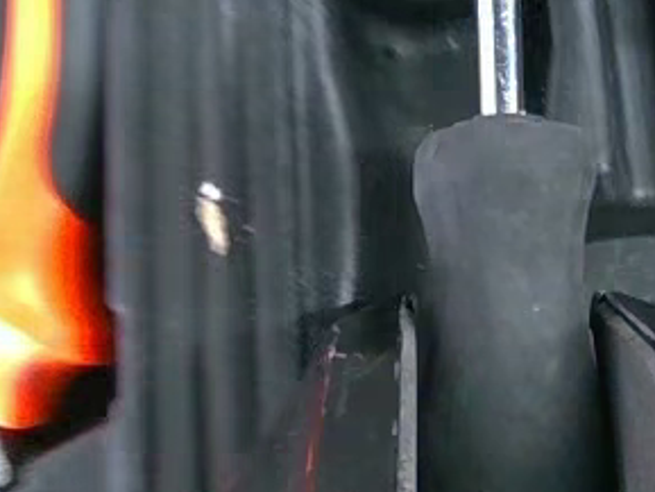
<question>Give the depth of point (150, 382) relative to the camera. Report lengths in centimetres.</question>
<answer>It's roughly 10.1 centimetres from the lens.</answer>
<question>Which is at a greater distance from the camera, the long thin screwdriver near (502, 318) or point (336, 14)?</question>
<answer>Point (336, 14), it's more distant.</answer>
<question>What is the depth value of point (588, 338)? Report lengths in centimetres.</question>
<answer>Roughly 8.6 centimetres from the viewpoint.</answer>
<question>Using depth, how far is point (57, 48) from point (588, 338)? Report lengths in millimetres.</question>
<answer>70 millimetres or so.</answer>
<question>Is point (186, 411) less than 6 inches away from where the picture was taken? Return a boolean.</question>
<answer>true</answer>
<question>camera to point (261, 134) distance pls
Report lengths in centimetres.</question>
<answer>Its depth is about 11.0 centimetres.</answer>
